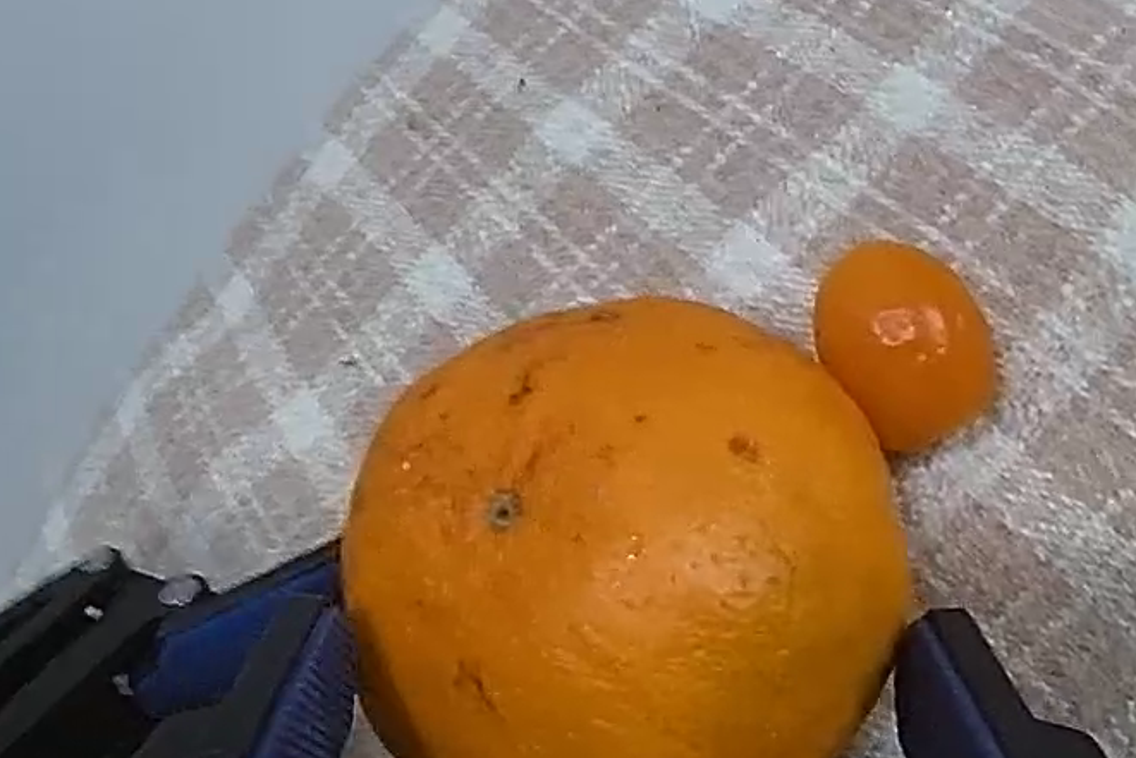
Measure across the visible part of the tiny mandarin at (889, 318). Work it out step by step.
True size ≈ 2.9 cm
Edges: (842, 255), (967, 423)
Size in pixels = √((967 − 842)² + (423 − 255)²) = 209 px
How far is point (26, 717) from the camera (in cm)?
13.6
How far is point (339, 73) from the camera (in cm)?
24.3
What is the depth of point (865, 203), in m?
0.165
